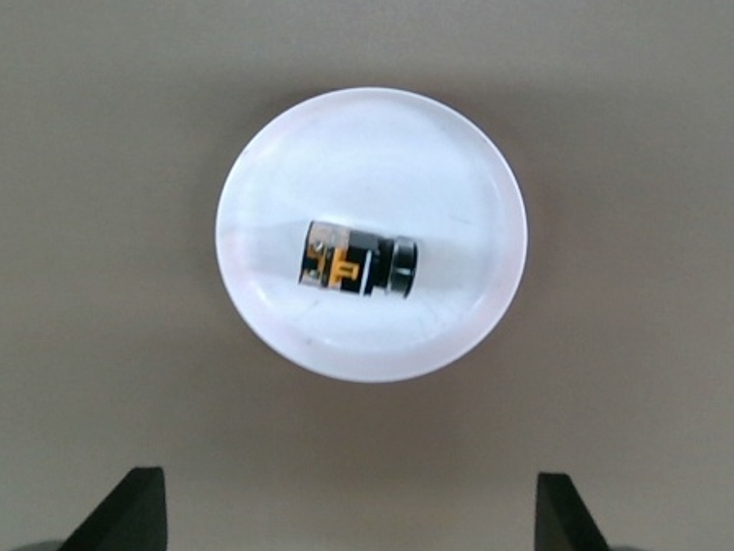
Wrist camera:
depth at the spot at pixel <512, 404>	43.5 cm.
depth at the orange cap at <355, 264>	36.4 cm.
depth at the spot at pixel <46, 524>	48.6 cm.
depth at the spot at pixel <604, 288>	40.2 cm.
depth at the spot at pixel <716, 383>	42.3 cm.
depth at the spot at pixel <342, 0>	34.4 cm.
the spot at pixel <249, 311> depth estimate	39.8 cm.
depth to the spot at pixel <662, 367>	42.0 cm.
